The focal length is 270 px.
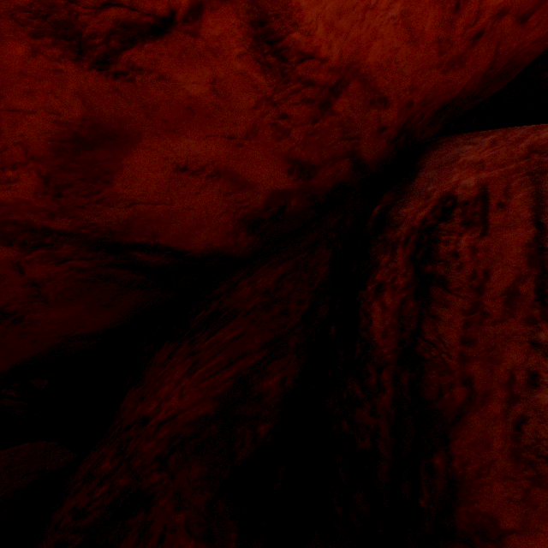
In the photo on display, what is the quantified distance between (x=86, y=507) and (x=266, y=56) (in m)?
3.50

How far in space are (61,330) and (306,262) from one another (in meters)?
2.84

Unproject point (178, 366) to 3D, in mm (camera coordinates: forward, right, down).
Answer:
(2469, -860, 837)

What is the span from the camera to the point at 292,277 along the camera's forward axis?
2566 millimetres

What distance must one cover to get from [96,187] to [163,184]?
1.57 ft

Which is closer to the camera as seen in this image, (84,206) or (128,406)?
(84,206)

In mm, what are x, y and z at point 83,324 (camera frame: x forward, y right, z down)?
(3123, -2171, 571)

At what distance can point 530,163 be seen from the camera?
6.74ft

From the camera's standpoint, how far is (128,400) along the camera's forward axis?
2648 mm

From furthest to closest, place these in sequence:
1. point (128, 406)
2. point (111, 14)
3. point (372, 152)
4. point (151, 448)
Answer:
point (372, 152), point (128, 406), point (151, 448), point (111, 14)

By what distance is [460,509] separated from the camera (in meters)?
0.98

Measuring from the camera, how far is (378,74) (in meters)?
2.17

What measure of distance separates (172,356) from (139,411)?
1.69ft

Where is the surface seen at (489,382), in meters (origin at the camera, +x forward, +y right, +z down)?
(1.17, 0.92, 0.46)

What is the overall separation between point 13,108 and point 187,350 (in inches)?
80.4

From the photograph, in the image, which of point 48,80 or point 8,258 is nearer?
point 48,80

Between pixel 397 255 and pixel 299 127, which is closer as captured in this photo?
pixel 397 255

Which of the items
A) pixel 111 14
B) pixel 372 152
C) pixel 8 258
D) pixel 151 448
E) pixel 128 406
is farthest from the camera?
pixel 372 152

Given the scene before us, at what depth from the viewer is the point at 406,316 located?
162cm

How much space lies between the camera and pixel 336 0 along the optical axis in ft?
5.61

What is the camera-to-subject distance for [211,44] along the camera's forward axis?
1680 mm

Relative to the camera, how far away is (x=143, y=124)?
1926mm

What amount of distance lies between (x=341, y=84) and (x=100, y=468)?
3625mm
